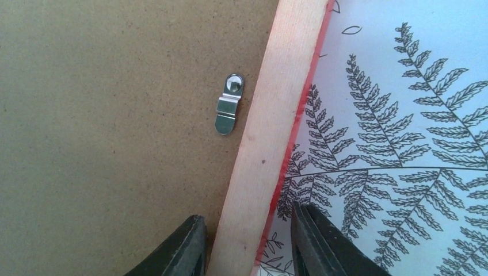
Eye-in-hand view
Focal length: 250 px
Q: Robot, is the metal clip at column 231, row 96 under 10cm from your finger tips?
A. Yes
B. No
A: A
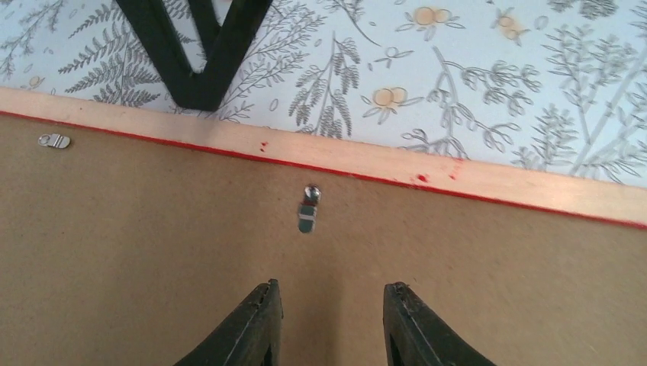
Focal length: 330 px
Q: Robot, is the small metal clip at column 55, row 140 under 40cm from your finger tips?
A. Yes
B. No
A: A
